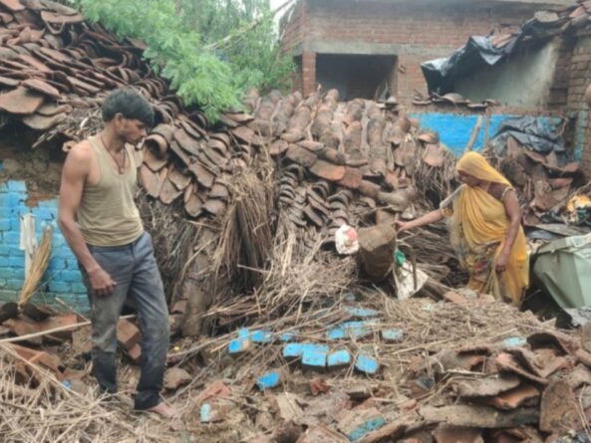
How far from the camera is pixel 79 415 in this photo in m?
3.52

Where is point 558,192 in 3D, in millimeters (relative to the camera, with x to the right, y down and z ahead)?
(3452, -379, 7588)

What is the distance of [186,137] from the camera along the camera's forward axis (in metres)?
5.38

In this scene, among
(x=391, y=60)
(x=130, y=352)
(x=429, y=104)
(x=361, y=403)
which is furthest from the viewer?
(x=391, y=60)

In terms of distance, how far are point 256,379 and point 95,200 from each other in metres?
1.49

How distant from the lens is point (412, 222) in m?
5.50

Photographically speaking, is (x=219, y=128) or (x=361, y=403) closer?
(x=361, y=403)

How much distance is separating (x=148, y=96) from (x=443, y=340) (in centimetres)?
364

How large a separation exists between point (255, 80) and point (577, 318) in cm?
916

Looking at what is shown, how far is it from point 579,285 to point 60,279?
4861mm

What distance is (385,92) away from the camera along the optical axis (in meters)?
14.0

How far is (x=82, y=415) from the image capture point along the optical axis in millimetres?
3485

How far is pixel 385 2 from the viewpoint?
13138 millimetres

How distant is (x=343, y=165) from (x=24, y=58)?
314cm

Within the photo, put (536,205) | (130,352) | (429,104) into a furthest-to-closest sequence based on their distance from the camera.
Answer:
1. (429,104)
2. (536,205)
3. (130,352)

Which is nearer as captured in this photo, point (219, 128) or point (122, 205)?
point (122, 205)

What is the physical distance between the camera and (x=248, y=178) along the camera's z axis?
16.6 feet

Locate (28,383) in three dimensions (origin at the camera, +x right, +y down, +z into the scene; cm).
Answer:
(-163, 99, 371)

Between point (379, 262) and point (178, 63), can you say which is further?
point (178, 63)

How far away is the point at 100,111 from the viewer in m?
5.04

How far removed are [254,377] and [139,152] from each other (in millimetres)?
2190

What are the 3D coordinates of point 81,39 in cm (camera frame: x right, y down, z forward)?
(-222, -189, 627)

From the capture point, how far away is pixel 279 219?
5202 mm
